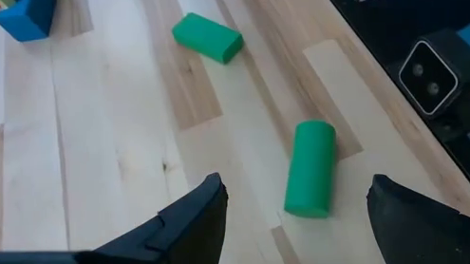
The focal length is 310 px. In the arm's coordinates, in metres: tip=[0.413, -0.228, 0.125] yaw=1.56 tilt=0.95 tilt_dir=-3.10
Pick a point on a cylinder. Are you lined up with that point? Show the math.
Cylinder: at (310, 169)
Where the gripper would land if it went straight down: (295, 261)
Offset right in the image: about 0.011 m
Offset up in the image: about 0.048 m
Image right, in the arm's axes = (cos(yaw), sin(yaw)) = (cos(1.56), sin(1.56)) = (0.011, 1.000)
Image up, in the arm's axes = (-sin(yaw), cos(yaw)) = (-1.000, 0.011)
Move = offset right * image right + offset up * image up = 0.011 * (0.011, 1.000) + 0.048 * (-1.000, 0.011) = (-0.048, 0.012) m
Goal = tip + move = (0.413, -0.228) + (-0.048, 0.012) = (0.365, -0.216) m
Distance to move = sqrt((-0.048)^2 + 0.012^2) = 0.049 m
Lined up (within 0.02 m)? 0.049 >= 0.02, so no
